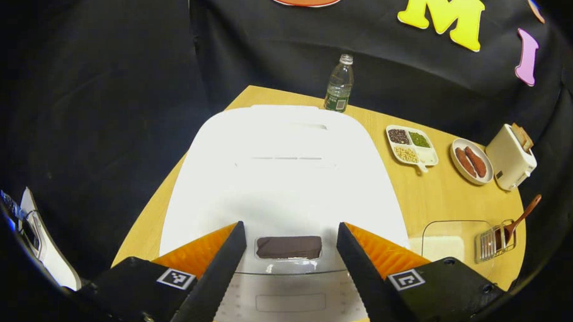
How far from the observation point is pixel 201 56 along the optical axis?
60.6 centimetres

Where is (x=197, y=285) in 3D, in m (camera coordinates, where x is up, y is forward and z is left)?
(-0.068, 0.071, 0.043)

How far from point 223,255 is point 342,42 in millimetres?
651

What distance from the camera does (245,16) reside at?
0.48 m

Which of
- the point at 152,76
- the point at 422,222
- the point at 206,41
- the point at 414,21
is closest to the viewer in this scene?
the point at 422,222

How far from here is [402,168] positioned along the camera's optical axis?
1.362 feet

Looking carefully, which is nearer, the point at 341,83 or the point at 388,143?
the point at 341,83

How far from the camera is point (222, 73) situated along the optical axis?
2.187ft

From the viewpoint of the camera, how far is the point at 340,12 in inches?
16.70

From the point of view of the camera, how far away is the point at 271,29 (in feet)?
1.67

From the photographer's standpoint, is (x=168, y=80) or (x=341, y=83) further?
(x=168, y=80)

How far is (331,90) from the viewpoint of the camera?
440 millimetres

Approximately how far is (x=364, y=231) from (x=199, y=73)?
30.76 inches

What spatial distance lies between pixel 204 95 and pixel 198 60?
0.17 m

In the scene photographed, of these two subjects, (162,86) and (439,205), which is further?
(162,86)

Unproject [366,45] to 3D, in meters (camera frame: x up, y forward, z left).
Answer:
(0.401, 0.486, -0.245)

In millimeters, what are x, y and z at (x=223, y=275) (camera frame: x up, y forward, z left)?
(-81, 101, 40)

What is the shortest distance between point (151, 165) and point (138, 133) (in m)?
0.16

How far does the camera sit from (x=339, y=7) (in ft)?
1.34

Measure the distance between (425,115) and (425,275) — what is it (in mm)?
763

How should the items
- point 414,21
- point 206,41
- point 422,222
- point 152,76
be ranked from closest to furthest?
point 422,222
point 414,21
point 152,76
point 206,41

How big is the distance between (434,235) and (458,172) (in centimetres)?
25.4

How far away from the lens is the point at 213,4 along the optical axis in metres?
0.44
